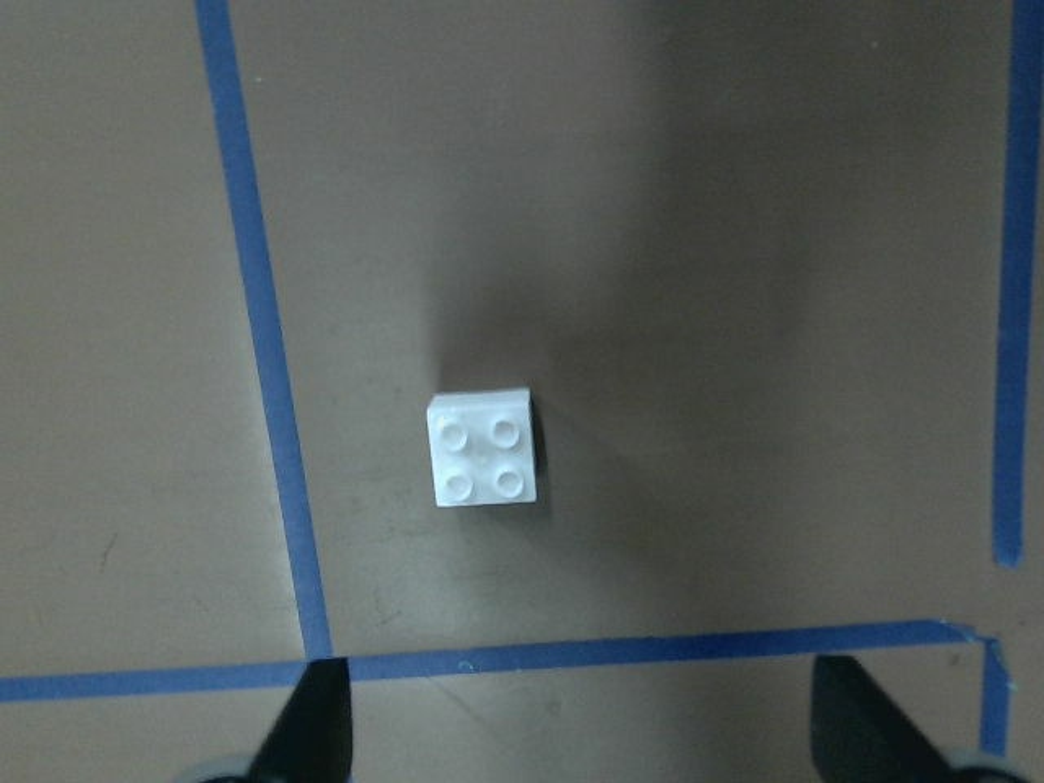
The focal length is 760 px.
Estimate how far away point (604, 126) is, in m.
0.229
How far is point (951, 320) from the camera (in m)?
0.239
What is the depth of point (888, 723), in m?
0.118
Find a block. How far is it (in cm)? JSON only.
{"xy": [486, 449], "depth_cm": 23.4}
